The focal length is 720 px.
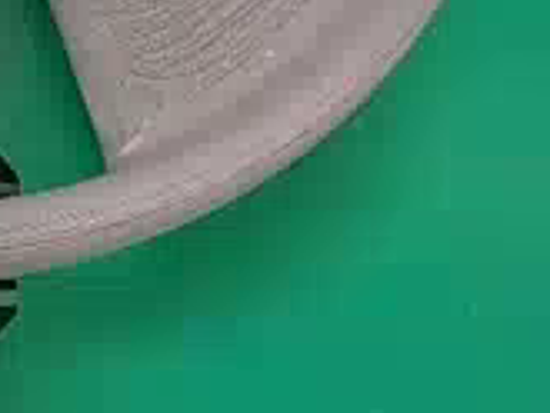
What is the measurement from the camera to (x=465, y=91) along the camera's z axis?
12.08 inches

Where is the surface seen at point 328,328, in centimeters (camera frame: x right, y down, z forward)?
(2.1, 4.7, 27.4)

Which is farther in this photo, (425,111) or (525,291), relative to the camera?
(525,291)

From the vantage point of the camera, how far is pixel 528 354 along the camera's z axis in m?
0.317

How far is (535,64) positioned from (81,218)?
25.8 centimetres

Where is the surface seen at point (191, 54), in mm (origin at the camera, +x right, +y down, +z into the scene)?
(-18, -32, 157)

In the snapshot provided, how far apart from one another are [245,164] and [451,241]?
7.18 inches

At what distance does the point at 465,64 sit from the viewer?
0.307 m

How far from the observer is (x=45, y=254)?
0.126 metres

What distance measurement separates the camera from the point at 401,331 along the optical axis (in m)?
0.289

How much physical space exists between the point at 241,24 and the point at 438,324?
181 millimetres

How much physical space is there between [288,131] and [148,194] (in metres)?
0.030

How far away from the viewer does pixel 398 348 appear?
0.944 feet

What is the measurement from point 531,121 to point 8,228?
0.259m

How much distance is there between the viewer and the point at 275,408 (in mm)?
263

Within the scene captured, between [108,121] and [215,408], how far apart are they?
0.438ft

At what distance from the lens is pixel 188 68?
15.6 centimetres

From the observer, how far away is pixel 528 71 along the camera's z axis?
1.060 feet

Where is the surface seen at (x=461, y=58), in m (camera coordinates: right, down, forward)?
(0.080, -0.063, 0.307)
